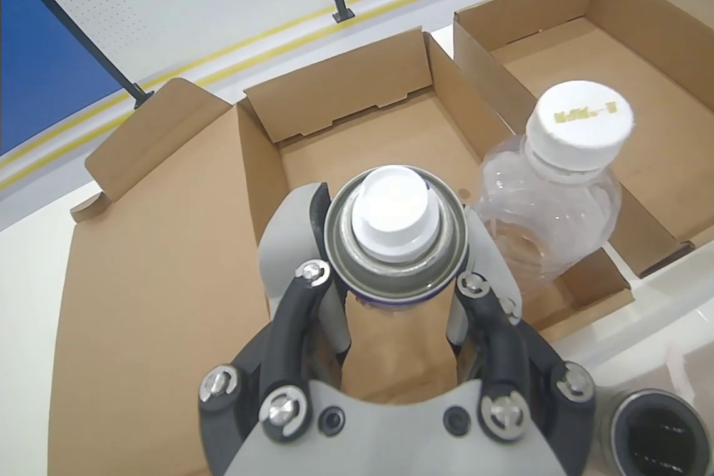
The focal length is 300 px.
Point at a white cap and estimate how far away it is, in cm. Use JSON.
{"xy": [396, 211], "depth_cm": 9.3}
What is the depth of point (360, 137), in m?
0.34
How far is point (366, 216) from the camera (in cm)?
9.3
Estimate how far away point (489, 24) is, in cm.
35.4
